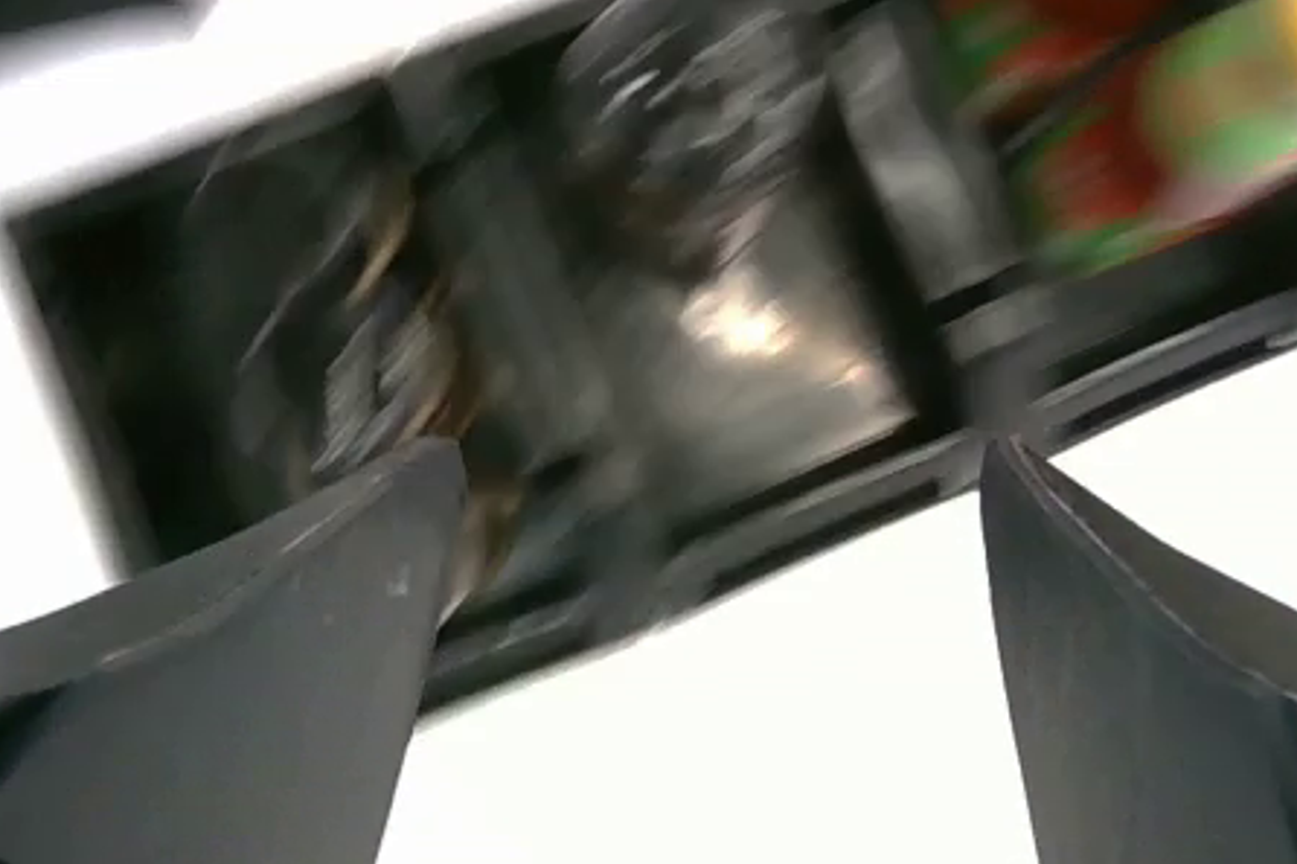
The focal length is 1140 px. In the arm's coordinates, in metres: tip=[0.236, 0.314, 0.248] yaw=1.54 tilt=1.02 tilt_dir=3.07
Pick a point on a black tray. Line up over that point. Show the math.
Black tray: at (711, 437)
Going straight down, the gripper lands at: (702, 478)
Error right in the picture ≈ 0.003 m
Error up in the picture ≈ 0.014 m
Picture right, in the arm's axes = (cos(yaw), sin(yaw)) = (cos(1.54), sin(1.54)) = (0.031, 1.000)
Picture up, in the arm's axes = (-sin(yaw), cos(yaw)) = (-1.000, 0.031)
Move = error right · picture right + error up · picture up = 0.003 · (0.031, 1.000) + 0.014 · (-1.000, 0.031) = (-0.014, 0.003) m
Goal = tip + move = (0.236, 0.314) + (-0.014, 0.003) = (0.222, 0.317) m
Length of the move = √((-0.014)² + 0.003²) = 0.014 m
Lined up before the move (within 0.02 m)? 0.014 < 0.02, so yes
